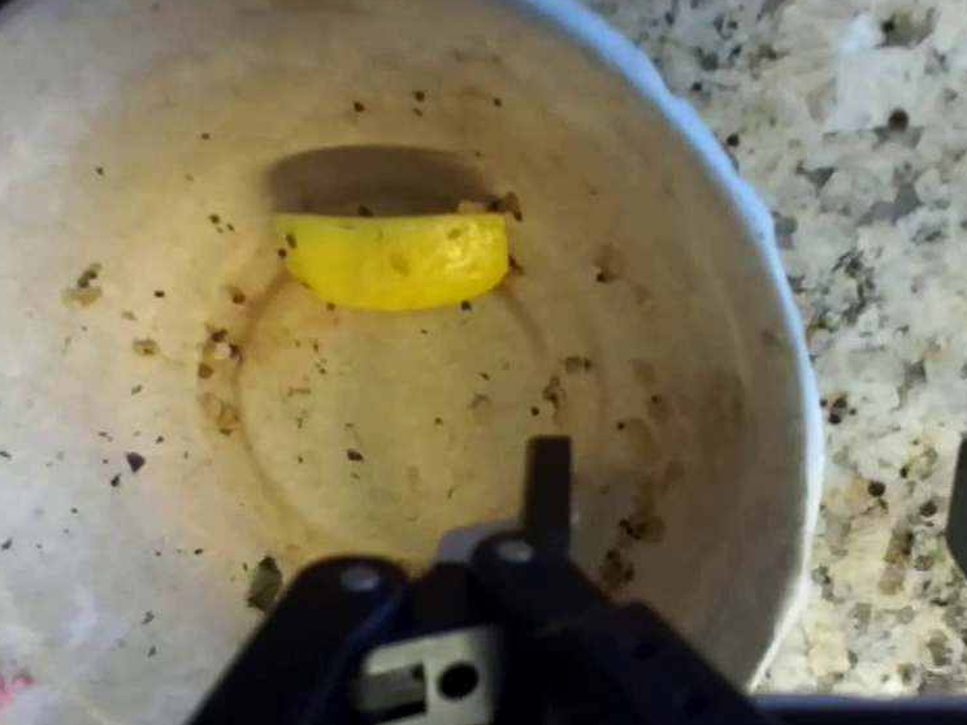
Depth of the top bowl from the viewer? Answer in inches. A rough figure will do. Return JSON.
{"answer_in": 10}

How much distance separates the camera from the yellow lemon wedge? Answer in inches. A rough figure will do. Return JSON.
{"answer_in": 9}

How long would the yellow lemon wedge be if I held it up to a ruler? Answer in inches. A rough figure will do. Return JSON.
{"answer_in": 2}

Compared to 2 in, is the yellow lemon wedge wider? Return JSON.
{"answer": false}

